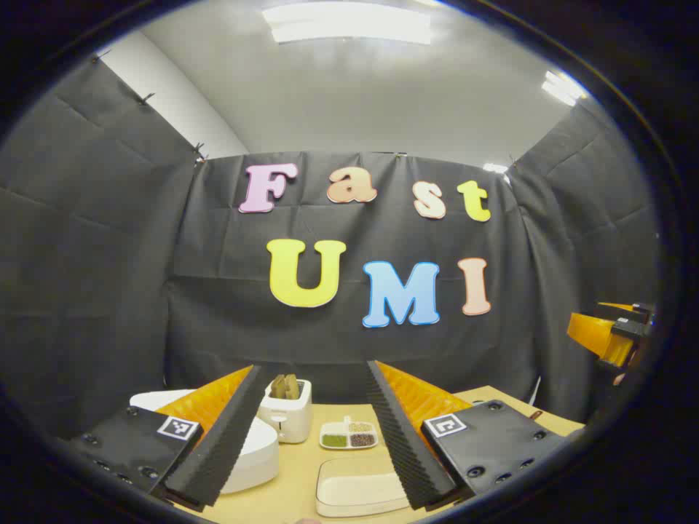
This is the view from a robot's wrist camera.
In this photo, does the spot at <471, 153> lie less than 1000 mm from the point the shot was taken from?
nope

Could you tell me how far apart the spot at <190, 164> and the spot at <487, 179> really are? A rough figure will do.
1843 mm

Checking: how far is the spot at <350, 324> from the spot at <398, 321>? A rough figure will do.
207 mm

farther from camera: the spot at <487, 179> or the spot at <170, 185>?
the spot at <487, 179>

Distance, the spot at <361, 331> to the spot at <170, 185>? A rough figure will do.
1330 mm

